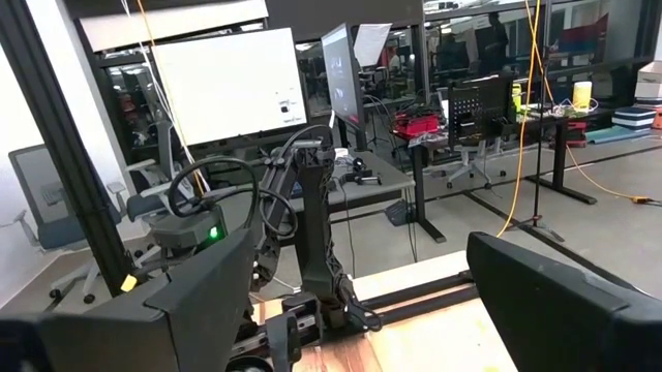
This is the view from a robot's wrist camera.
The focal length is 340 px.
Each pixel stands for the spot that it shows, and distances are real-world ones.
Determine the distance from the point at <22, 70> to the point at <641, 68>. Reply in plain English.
A straight line from the point at <22, 70> to the point at <641, 68> would be 5.91 metres long.

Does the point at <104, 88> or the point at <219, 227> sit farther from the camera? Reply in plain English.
Of the point at <104, 88> and the point at <219, 227>, the one sitting further away is the point at <104, 88>.

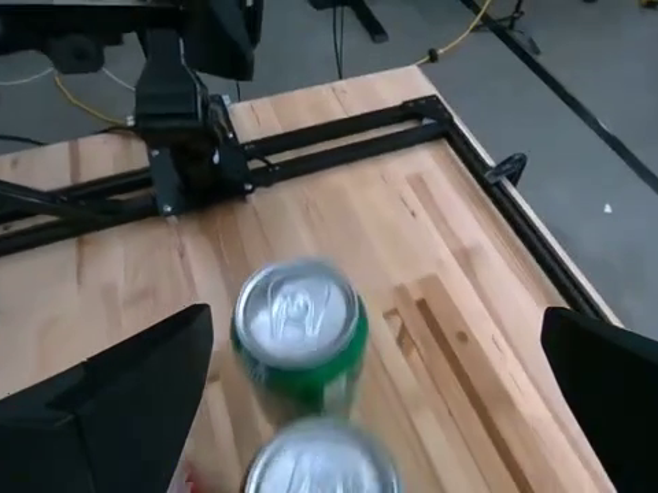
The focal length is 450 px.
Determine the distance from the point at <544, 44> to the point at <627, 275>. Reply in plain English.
A straight line from the point at <544, 44> to the point at <627, 275> would be 1.42 metres long.

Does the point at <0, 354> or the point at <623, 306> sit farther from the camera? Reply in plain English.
Of the point at <0, 354> and the point at <623, 306>, the one sitting further away is the point at <623, 306>.

